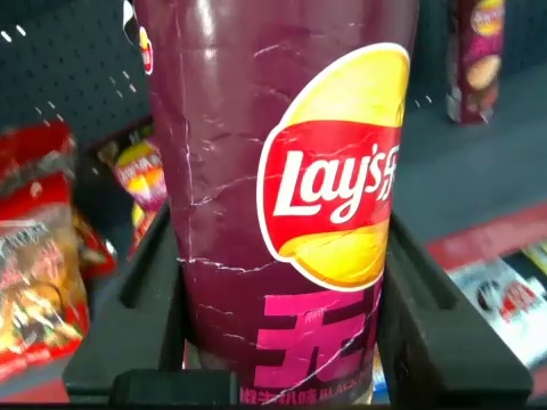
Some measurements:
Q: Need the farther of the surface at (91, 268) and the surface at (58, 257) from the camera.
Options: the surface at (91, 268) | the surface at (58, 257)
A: the surface at (91, 268)
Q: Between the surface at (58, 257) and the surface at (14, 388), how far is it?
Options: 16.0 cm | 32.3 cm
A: 16.0 cm
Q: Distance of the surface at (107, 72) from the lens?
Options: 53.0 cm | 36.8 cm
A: 53.0 cm
